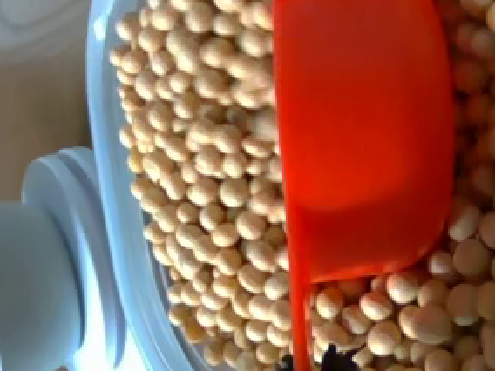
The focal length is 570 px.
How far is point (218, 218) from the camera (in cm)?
12.9
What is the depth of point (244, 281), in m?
0.13
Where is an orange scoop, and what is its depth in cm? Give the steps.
Location: (363, 63)
Opposite edges: (285, 187), (452, 176)
Size in pixels = sqrt((452 - 285)^2 + (187 - 176)^2) = 167 px
Real size: about 2.8 cm
Distance = focal length * real size / size in pixels = 570 * 2.8 / 167 = 9.6 cm
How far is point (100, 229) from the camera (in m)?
0.30
